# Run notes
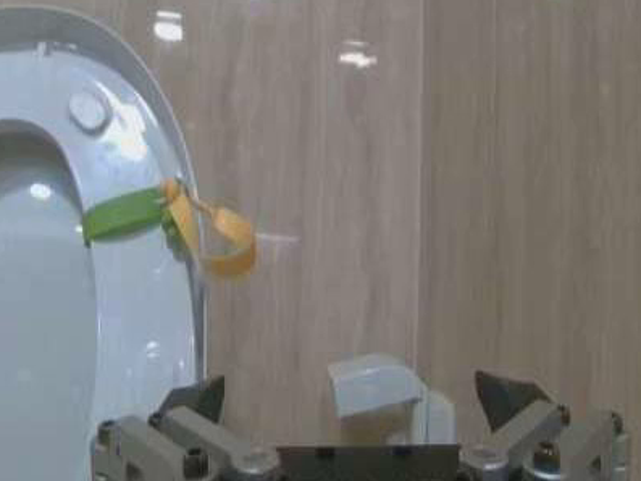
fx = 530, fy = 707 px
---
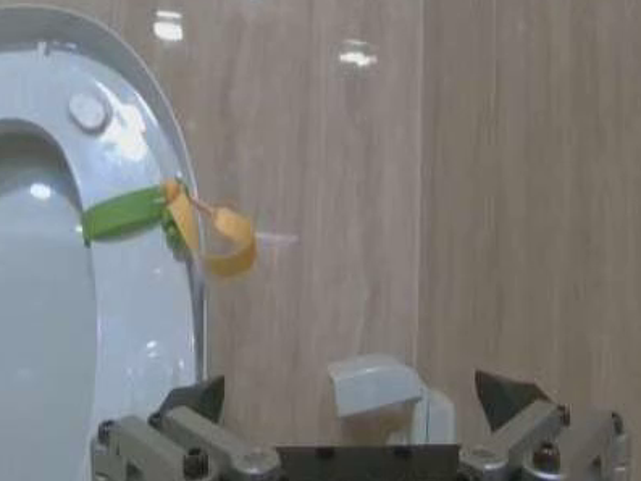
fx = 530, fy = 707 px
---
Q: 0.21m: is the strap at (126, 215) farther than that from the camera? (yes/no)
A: yes
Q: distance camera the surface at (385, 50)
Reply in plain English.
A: The camera depth at the surface at (385, 50) is 0.806m.
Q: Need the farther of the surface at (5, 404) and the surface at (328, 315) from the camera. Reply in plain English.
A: In this photo, of the surface at (5, 404) and the surface at (328, 315), the more distant one is the surface at (328, 315).
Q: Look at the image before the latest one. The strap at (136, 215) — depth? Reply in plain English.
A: The range from the camera to the strap at (136, 215) is 0.444m.
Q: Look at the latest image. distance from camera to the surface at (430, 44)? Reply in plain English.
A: From where the picture was taken, the surface at (430, 44) is about 0.772m away.
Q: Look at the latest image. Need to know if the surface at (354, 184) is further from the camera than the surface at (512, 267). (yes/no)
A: yes
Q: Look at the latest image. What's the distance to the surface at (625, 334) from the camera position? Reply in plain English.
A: The distance between the lens and the surface at (625, 334) is 0.333m.
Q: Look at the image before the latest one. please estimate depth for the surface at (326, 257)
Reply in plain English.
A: From the look of it, the surface at (326, 257) is 0.755m from the camera.
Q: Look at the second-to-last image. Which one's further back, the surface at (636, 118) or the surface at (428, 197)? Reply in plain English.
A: Of the surface at (636, 118) and the surface at (428, 197), the one sitting further away is the surface at (428, 197).
